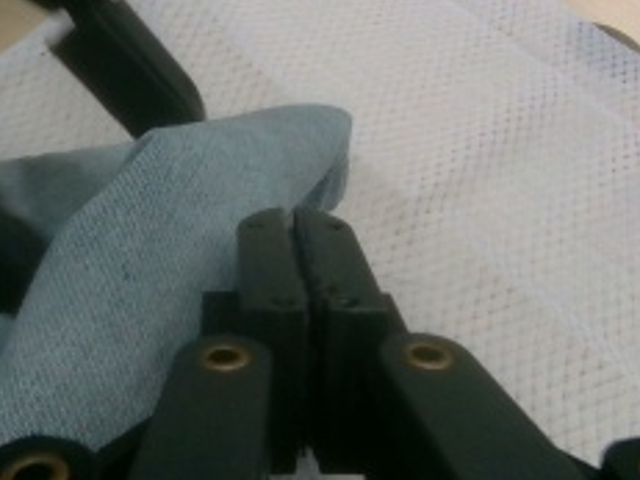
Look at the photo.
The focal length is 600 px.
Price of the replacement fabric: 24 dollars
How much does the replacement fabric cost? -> The replacement fabric costs 24 dollars.
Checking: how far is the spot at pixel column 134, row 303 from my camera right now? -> 92mm
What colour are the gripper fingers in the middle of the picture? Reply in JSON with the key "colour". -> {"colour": "black"}
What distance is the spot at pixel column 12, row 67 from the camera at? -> 265mm
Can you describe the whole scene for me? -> My gripper reaches in from the bottom of the view with its two fingers closed together. To the left is a folded, raised piece of blue-grey fabric, with a dark object behind it at the upper left. Underneath is a white, mesh-like sheet, with a bit of tan surface showing at the top corners.
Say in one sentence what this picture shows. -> My closed gripper is in front of a piece of folded fabric lying on a mesh-textured surface, with another dark object touching the fabric.
